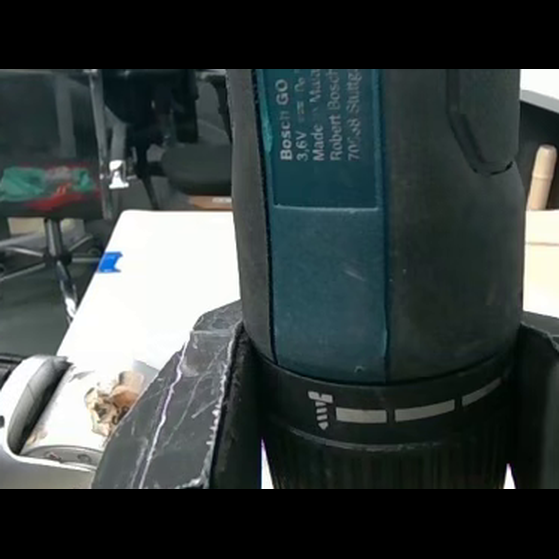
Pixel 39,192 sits 1.610 m from the camera.
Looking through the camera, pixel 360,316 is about 0.067 m away.
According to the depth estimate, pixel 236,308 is 0.087 m from the camera.
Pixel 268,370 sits 0.076 m from the camera.
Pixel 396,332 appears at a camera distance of 0.067 m.
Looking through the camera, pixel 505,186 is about 0.066 m away.
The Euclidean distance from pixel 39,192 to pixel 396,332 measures 1.690 m.
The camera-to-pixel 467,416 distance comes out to 0.073 m.
